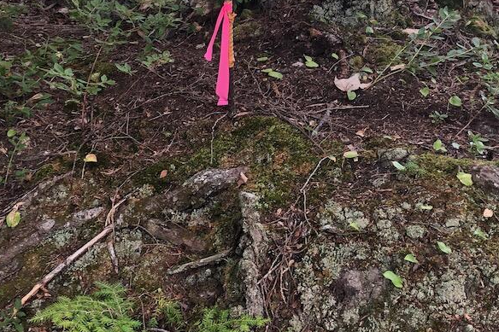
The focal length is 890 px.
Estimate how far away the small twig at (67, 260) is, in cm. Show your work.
Edges: (20, 303), (113, 224)
Real span ≈ 27.7 cm
Span in the image = √((113 - 20)² + (303 - 224)²) = 122 px
Distance from the camera = focal length · real span / span in the image = 890 · 27.7 / 122 = 202.1 cm
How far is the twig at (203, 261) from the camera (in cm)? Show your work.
Edges: (168, 273), (231, 254)
Real span ≈ 14.9 cm
Span in the image = √((231 - 168)² + (273 - 254)²) = 66 px
Distance from the camera = focal length · real span / span in the image = 890 · 14.9 / 66 = 200.9 cm
